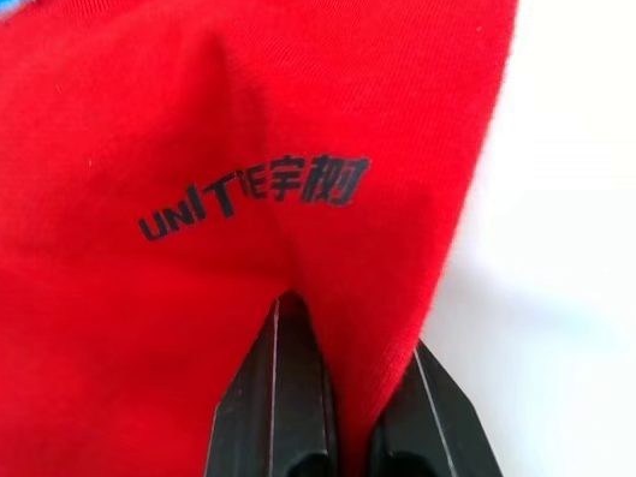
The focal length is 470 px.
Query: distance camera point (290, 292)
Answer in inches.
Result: about 3.2 in
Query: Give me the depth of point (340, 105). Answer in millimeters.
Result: about 72 mm
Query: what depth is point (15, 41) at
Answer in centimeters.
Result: about 9.7 cm
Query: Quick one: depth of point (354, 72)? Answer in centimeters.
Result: about 7.3 cm
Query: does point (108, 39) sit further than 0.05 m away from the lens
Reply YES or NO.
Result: YES
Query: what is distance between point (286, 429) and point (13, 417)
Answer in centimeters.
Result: about 7.2 cm
